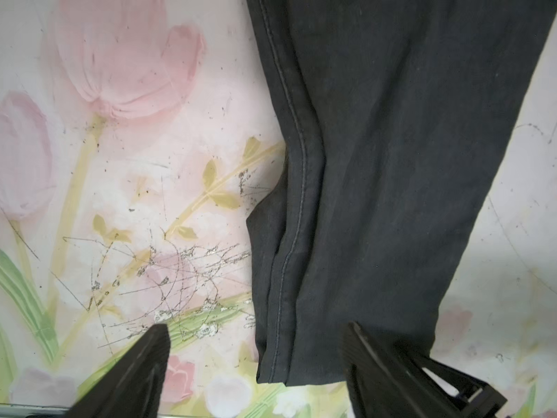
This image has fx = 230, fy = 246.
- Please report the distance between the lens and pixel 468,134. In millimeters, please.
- About 217 millimeters.
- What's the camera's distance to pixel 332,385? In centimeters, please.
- It's about 31.4 centimeters away.
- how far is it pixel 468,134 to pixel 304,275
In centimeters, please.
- About 18.3 centimeters.
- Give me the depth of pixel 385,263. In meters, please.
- About 0.234 meters from the camera.
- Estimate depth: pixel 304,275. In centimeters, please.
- 22.5 centimeters.
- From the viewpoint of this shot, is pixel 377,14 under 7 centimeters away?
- No
